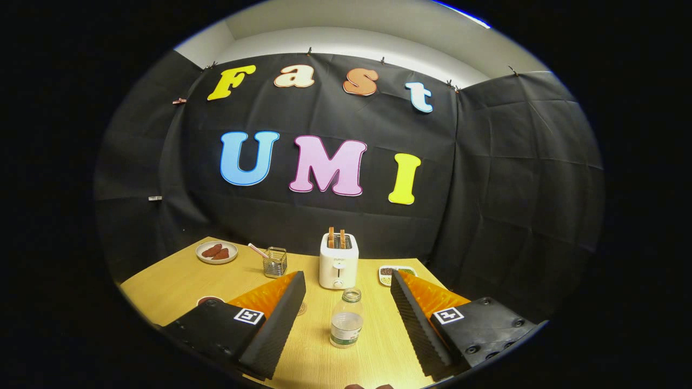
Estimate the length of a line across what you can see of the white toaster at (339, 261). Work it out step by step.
True span: about 11.3 cm
Edges: (319, 260), (357, 262)
Apparent span = sqrt((357 - 319)^2 + (262 - 260)^2) = 38 px
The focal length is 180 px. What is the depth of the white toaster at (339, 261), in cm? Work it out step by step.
Depth = focal length * true span / apparent span = 180 * 11.3 / 38 = 53.5 cm
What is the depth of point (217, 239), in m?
0.721
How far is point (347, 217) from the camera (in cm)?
83.1
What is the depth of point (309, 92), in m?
0.745
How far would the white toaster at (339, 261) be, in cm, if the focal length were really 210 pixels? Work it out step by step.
Depth = focal length * true span / apparent span = 210 * 11.3 / 38 = 62.4 cm
